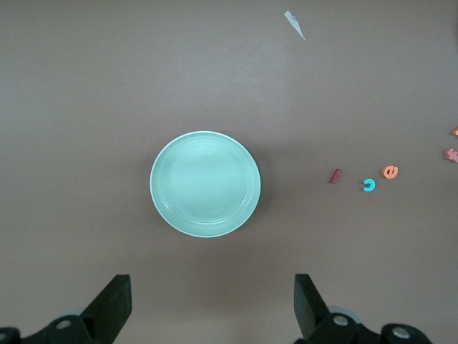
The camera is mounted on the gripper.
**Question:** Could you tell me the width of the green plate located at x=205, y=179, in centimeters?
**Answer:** 19.7 centimeters

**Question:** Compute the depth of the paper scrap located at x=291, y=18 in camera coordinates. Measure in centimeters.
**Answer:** 45.9 centimeters

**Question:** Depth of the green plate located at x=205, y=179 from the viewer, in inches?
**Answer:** 20.2 inches

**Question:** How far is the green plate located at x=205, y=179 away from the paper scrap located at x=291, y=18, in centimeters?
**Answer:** 31.2 centimeters

